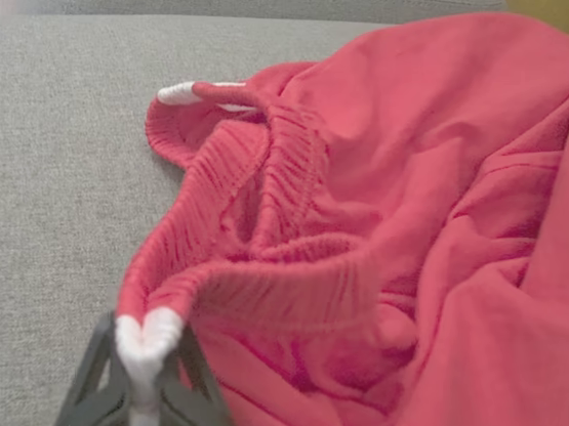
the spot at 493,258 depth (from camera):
18 cm
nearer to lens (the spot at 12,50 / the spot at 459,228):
The spot at 459,228
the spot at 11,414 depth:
12 cm
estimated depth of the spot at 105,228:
18 cm
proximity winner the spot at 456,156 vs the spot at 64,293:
The spot at 64,293
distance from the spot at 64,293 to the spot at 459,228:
13 cm
